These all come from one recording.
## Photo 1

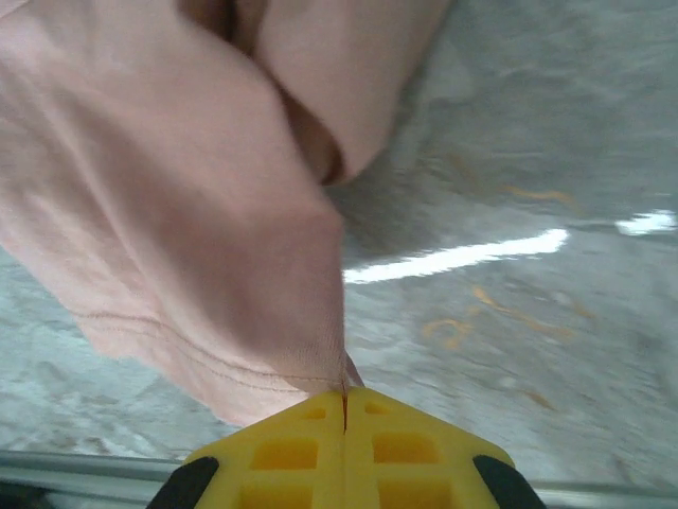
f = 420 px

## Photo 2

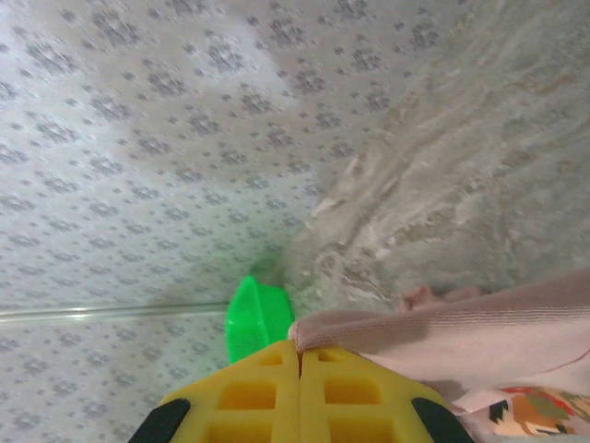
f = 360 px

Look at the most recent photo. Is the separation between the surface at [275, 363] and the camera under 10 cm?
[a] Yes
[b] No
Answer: [a]
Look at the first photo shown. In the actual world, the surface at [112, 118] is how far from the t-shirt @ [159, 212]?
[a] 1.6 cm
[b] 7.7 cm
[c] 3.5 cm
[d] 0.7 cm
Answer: [c]
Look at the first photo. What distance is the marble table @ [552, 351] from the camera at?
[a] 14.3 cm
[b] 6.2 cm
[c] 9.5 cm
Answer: [a]
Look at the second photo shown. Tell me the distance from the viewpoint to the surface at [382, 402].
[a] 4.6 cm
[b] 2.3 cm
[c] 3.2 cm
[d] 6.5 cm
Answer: [d]
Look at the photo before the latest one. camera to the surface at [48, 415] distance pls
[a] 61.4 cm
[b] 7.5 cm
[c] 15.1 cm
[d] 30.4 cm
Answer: [d]
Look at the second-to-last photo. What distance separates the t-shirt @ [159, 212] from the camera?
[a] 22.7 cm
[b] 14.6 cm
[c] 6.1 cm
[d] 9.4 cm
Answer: [b]
